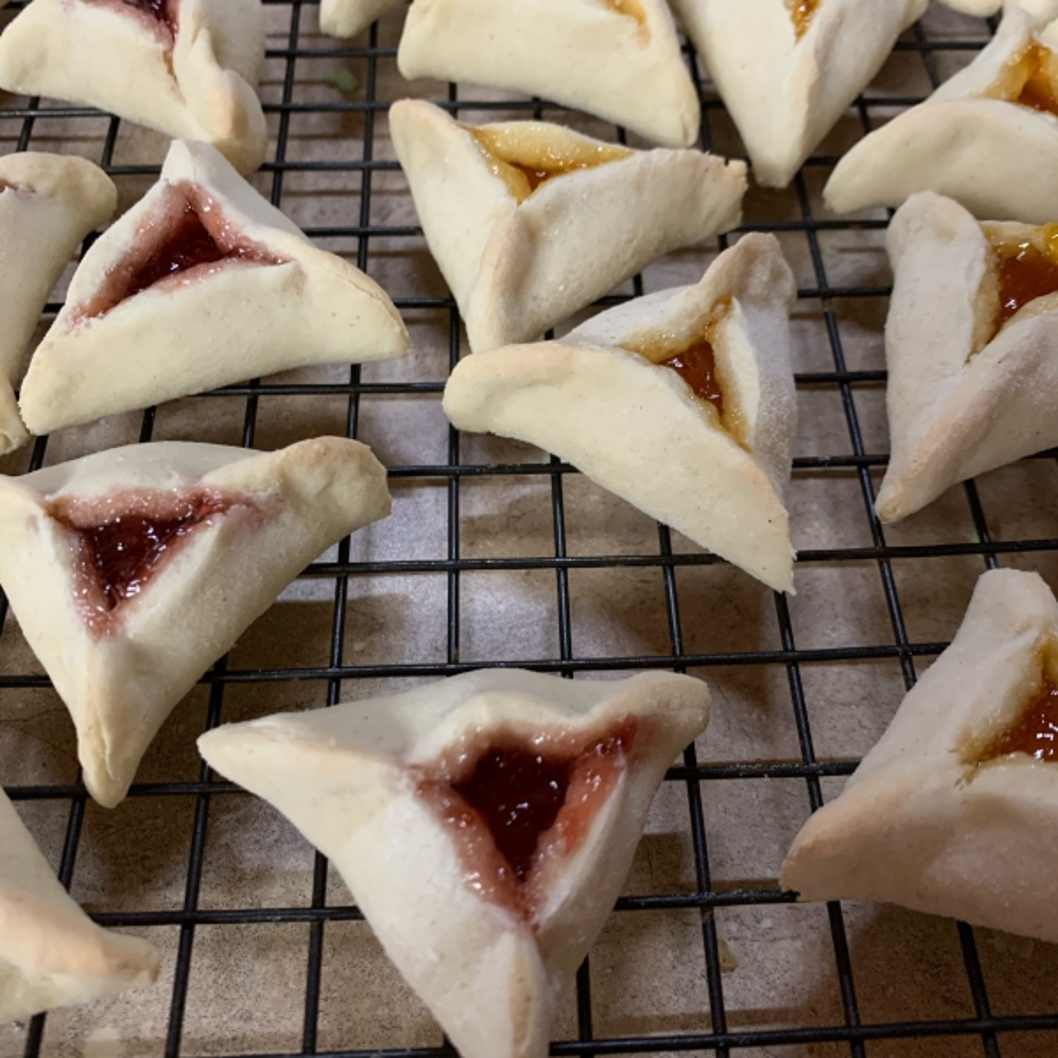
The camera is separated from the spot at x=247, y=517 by 263mm.
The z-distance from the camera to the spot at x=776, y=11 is 310mm.
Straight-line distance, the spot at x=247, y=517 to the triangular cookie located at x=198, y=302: 42mm.
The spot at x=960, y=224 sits 293mm from the camera.
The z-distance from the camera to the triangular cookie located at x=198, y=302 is 280mm.
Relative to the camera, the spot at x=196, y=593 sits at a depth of 258mm.
